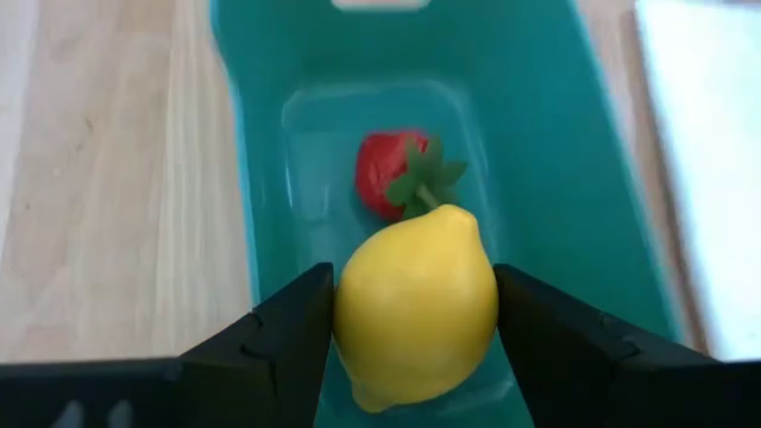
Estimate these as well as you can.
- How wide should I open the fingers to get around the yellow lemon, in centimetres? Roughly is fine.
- roughly 4 centimetres
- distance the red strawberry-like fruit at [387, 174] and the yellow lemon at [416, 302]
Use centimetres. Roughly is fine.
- roughly 6 centimetres
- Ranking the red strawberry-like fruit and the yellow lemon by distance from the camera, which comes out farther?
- the red strawberry-like fruit
